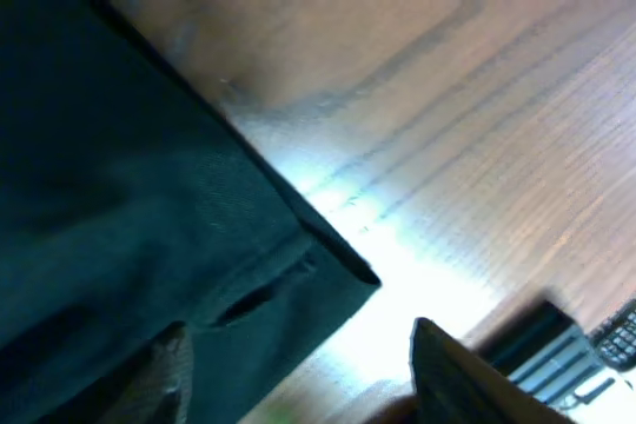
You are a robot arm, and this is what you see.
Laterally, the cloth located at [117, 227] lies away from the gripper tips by 6 centimetres left.
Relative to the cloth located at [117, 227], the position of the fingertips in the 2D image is lower.
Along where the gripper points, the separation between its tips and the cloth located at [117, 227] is 5 centimetres.
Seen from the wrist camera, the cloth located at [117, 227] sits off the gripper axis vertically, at 1 centimetre up.
